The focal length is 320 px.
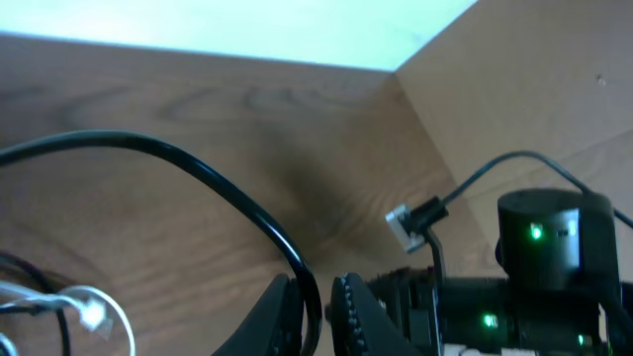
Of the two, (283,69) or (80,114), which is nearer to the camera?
(80,114)

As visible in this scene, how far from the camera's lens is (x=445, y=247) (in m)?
0.693

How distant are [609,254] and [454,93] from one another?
692 mm

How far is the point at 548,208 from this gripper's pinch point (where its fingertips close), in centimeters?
20.3

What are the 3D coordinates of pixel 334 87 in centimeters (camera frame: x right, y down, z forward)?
(3.4, -19.6, 69.3)

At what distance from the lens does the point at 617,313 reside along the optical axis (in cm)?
20.4

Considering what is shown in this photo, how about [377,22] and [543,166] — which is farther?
[543,166]

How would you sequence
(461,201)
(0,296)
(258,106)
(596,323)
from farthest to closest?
(461,201), (258,106), (0,296), (596,323)

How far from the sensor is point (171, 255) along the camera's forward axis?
1.116 feet

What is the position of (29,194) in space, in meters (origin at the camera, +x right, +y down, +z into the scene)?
(-0.262, 0.014, 0.287)

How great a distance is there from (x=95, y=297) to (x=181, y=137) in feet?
0.664

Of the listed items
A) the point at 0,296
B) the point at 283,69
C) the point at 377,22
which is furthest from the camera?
the point at 377,22

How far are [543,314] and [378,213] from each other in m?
0.371

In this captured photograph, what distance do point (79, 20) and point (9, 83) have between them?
100mm

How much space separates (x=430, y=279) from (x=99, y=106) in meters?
0.390

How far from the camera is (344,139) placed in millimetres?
632

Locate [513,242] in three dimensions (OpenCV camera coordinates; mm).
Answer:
(139, 46, 227)

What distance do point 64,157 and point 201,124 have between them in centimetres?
16.1

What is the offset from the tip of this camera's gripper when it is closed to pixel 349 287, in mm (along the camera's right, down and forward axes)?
(9, -6, -12)

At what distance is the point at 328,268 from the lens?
46.7 cm

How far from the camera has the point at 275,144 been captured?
50.9 cm

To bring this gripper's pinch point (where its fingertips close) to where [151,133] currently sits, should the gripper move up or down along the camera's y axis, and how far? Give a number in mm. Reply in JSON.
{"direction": "up", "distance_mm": 89}

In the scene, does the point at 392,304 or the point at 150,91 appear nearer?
the point at 392,304

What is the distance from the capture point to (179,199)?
0.372 meters

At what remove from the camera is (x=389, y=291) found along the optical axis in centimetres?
25.8

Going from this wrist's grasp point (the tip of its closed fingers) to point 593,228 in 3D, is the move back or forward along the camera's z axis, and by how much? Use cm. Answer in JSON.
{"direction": "forward", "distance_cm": 11.1}

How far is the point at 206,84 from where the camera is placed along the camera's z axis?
1.550 feet
